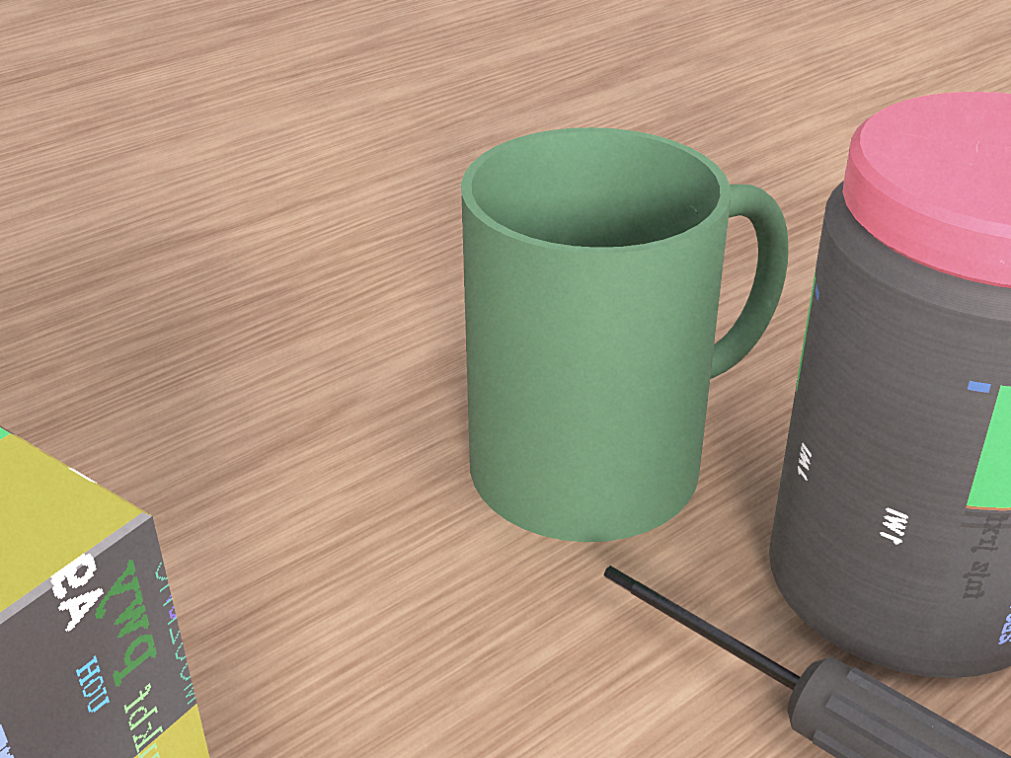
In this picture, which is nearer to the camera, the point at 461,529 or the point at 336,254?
the point at 461,529

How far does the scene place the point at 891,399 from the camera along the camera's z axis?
0.292 metres

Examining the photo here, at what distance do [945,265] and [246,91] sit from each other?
481 millimetres

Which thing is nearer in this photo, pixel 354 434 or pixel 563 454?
pixel 563 454

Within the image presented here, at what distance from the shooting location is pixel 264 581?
1.223ft

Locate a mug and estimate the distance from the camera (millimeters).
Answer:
[600, 324], 337 millimeters

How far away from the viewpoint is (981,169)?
0.281m

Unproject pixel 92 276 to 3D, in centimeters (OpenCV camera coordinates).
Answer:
(-17.2, -4.3, 51.5)

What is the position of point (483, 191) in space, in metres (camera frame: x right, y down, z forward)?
(-0.007, -0.056, 0.372)

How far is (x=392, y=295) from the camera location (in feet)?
1.646

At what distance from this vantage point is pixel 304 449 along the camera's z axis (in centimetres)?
42.3

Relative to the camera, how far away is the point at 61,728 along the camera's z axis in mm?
159

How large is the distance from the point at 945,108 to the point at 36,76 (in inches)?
21.22

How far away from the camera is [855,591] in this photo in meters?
0.328

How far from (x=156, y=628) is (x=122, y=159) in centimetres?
47.9

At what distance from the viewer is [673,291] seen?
1.109ft

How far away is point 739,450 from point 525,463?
88mm

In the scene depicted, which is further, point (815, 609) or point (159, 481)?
point (159, 481)
